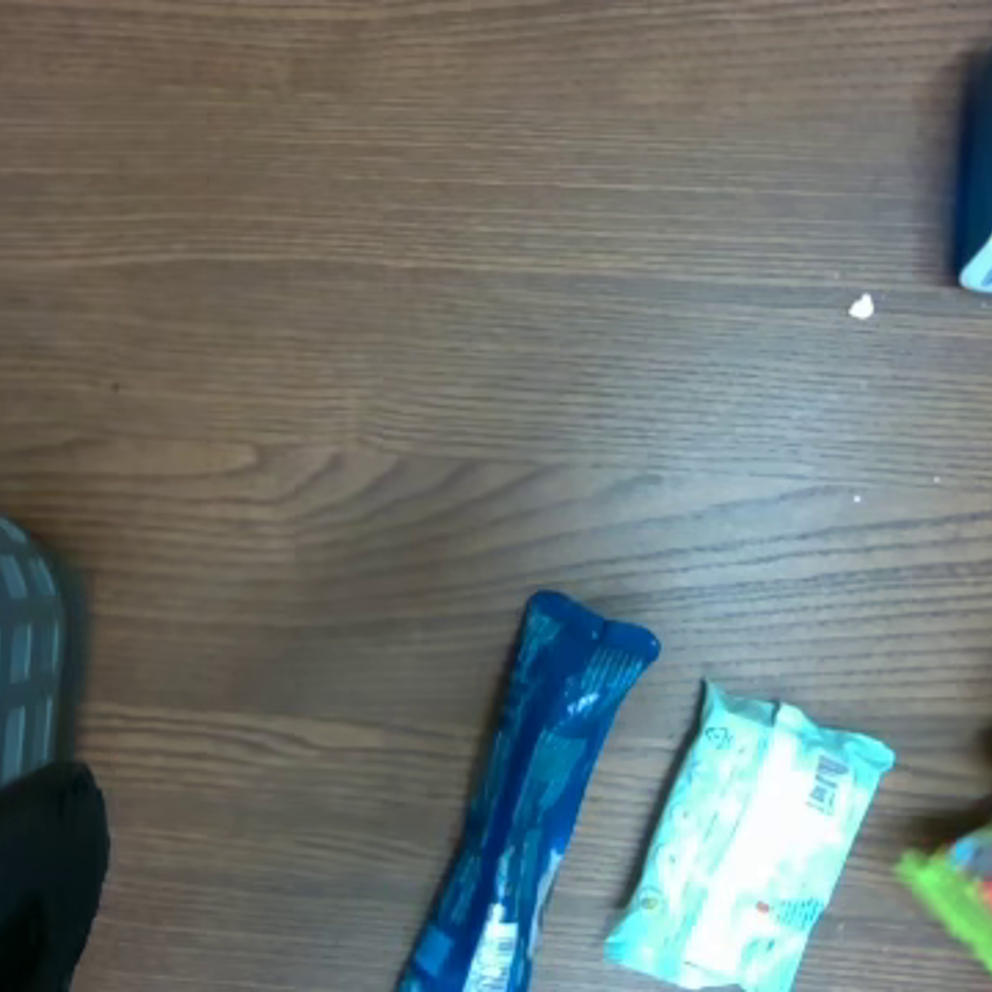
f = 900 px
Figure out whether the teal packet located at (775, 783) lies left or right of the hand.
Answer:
Pretty sure it's right.
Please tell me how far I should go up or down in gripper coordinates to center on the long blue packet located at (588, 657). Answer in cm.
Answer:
Shift 15.3 centimetres down.
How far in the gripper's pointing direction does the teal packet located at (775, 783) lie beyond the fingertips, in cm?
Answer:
About 21.2 centimetres, forward only.
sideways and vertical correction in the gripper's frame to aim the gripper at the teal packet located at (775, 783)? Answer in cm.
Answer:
Go 8.8 centimetres right and 19.9 centimetres down.
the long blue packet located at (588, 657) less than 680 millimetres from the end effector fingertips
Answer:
yes
